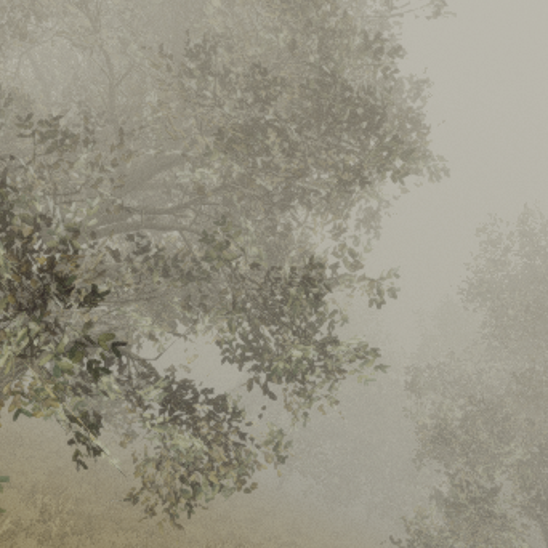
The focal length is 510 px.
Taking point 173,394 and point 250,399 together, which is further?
point 250,399

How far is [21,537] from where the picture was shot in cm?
903

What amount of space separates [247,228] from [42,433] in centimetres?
1547

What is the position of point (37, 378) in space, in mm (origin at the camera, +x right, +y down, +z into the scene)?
(-2652, 1164, 5970)

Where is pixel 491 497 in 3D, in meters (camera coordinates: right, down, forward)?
(6.21, 6.30, 14.64)

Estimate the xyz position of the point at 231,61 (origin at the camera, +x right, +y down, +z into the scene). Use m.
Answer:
(-0.77, -4.02, 9.51)

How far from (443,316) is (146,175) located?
29838 mm

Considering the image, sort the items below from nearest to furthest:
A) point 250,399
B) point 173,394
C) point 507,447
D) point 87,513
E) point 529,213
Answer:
point 173,394, point 87,513, point 507,447, point 529,213, point 250,399

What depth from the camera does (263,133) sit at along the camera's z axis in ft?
28.0

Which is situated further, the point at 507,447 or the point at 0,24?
the point at 507,447

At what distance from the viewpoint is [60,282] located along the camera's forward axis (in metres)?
5.31

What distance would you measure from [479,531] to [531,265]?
979cm

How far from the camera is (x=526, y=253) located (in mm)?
18129

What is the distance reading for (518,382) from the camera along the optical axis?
1637 centimetres

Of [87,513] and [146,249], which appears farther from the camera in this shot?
[87,513]

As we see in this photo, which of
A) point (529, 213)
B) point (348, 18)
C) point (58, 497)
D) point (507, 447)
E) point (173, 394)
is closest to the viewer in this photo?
point (348, 18)

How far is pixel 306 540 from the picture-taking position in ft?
65.4

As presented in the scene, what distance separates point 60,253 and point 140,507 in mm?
11958

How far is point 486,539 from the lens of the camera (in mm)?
14381

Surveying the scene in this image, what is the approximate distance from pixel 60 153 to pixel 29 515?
663 cm

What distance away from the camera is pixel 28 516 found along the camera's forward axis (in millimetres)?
9690

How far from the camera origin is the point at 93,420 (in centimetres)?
862
